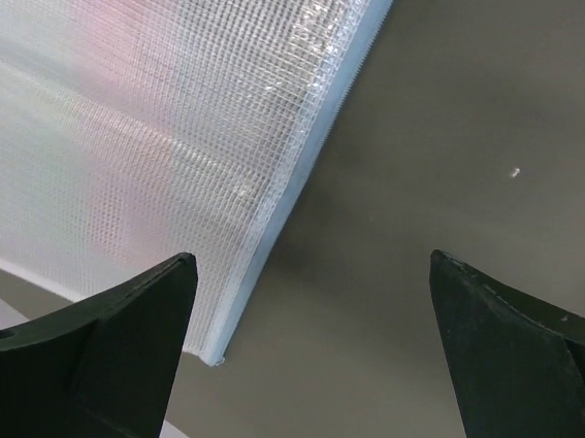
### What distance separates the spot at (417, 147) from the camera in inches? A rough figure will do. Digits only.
7

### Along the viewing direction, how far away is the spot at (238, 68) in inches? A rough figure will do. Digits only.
7

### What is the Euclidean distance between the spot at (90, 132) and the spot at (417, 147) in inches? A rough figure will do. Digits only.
6

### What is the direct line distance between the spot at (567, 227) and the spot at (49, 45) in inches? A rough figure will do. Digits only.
10

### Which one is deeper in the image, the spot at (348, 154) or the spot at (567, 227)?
spot at (348, 154)

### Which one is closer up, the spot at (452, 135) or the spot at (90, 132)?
spot at (452, 135)

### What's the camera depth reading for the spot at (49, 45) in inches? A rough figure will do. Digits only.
8

